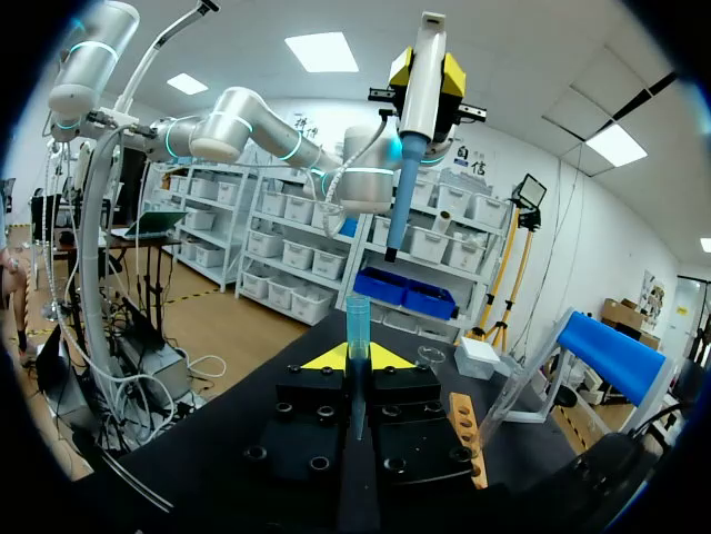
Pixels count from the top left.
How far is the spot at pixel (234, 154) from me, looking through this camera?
44.9 centimeters
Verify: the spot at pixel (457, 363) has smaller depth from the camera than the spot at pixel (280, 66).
yes
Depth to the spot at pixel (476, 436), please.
18.8 centimeters
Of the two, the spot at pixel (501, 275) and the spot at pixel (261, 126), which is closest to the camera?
the spot at pixel (261, 126)
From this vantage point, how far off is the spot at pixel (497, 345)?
176.0 centimeters
